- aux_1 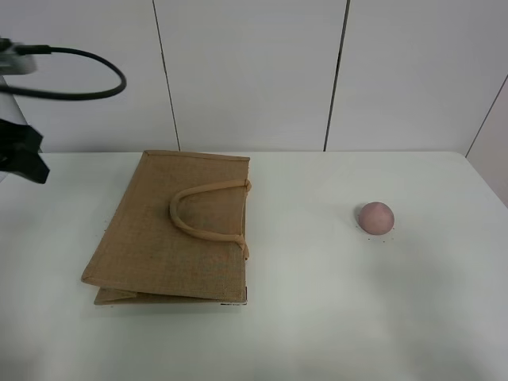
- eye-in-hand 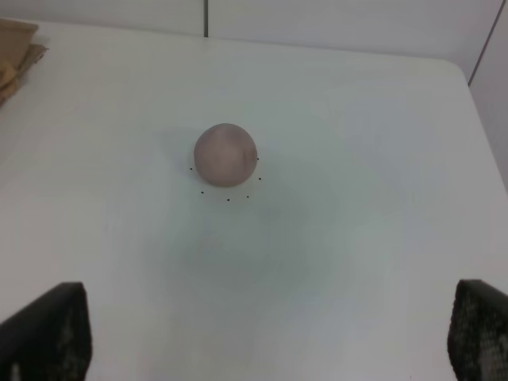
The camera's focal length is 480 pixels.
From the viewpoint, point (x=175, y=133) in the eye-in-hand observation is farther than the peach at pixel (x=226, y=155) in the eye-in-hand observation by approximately 0.09 m.
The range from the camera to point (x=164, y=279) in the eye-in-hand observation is 0.43 m.
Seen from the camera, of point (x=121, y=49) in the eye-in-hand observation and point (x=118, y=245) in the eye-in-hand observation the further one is point (x=121, y=49) in the eye-in-hand observation.
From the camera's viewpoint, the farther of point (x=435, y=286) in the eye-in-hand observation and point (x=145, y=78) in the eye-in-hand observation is point (x=145, y=78) in the eye-in-hand observation.
